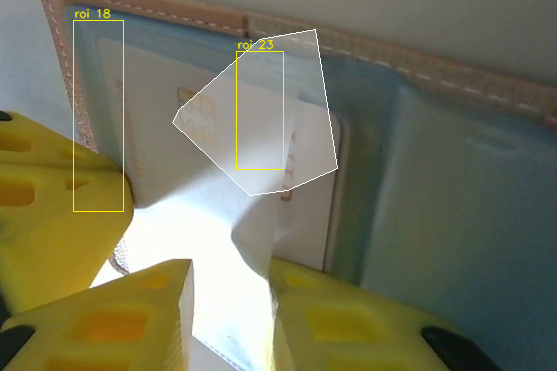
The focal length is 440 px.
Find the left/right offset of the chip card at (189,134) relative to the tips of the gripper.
Left: 0.008 m.
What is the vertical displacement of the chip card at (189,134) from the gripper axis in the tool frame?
Up: 0.030 m.
